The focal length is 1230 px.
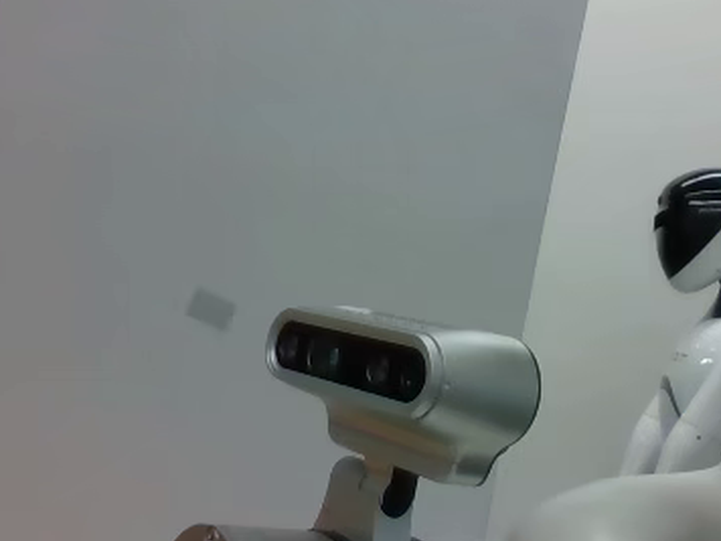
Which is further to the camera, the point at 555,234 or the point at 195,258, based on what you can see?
the point at 555,234

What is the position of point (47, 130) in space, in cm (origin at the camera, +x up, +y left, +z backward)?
(9.6, 21.3, -83.0)

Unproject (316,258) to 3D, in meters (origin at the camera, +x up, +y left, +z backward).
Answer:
(0.008, 0.028, -0.807)

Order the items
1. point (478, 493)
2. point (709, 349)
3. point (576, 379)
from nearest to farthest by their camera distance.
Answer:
point (478, 493) < point (709, 349) < point (576, 379)

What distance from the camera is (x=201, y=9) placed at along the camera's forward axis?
2.721 feet

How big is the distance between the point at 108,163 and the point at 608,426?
80.12 inches

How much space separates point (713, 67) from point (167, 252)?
2.23m

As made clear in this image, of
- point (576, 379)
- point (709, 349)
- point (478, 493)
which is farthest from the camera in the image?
point (576, 379)

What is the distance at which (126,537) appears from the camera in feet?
2.62

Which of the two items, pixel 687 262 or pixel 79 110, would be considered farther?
pixel 687 262

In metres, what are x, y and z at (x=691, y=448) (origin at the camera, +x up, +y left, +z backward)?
(-0.257, -0.475, -1.823)

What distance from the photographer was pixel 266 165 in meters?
0.82

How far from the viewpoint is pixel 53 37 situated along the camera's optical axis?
0.84 meters

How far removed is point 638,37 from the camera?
2825mm

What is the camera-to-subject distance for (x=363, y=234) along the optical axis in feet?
2.64

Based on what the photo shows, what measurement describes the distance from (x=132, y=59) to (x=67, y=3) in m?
0.06

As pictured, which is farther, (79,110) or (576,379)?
(576,379)

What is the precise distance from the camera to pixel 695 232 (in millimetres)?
2052

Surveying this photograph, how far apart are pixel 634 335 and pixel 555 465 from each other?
0.33m

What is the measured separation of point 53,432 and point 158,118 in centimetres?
22.2

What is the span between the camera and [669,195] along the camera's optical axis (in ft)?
6.83

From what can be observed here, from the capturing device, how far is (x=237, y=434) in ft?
2.63

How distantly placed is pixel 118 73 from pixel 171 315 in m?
0.17
